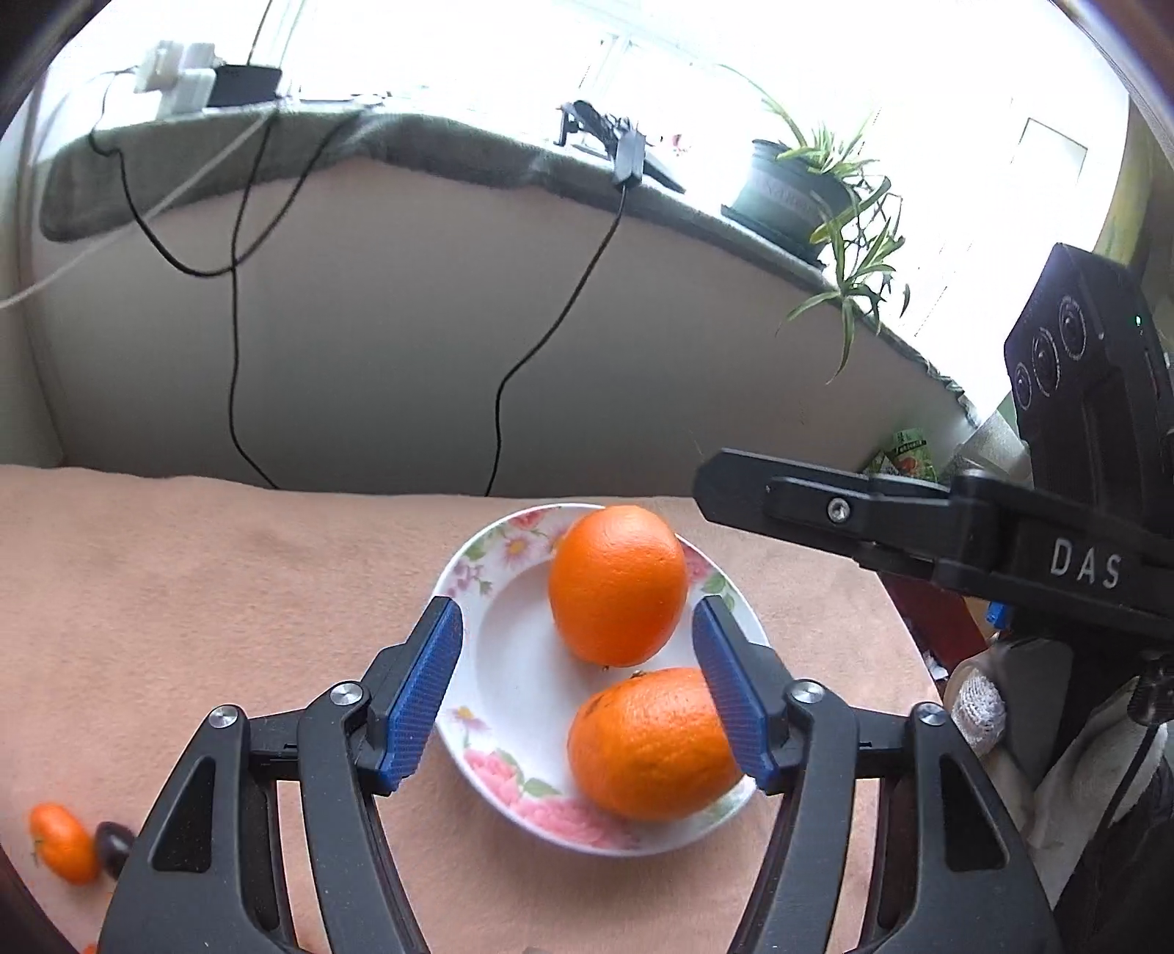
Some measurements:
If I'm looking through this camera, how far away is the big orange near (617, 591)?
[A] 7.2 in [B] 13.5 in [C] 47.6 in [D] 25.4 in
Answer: A
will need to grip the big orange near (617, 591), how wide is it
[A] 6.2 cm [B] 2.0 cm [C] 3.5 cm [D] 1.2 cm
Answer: A
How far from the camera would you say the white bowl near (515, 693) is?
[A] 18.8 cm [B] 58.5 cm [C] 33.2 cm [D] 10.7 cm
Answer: A
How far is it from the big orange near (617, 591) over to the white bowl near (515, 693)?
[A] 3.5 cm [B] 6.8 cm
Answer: B
